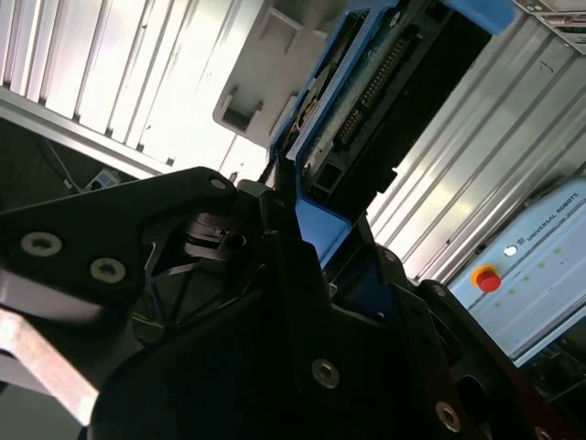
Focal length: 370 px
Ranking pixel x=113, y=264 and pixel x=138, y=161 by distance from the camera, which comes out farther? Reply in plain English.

Pixel x=138, y=161, by depth.

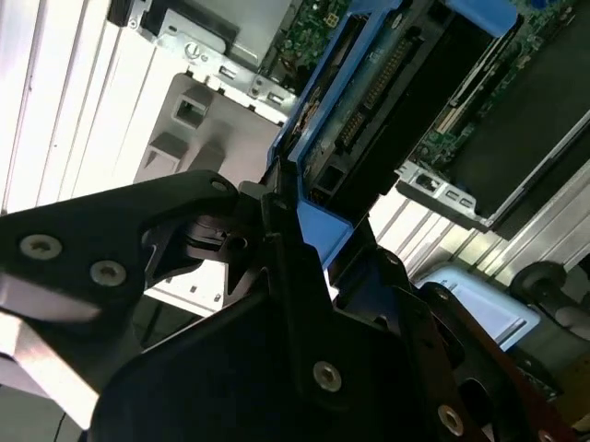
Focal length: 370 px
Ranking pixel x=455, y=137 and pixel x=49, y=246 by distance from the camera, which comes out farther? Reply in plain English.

Pixel x=455, y=137, by depth.

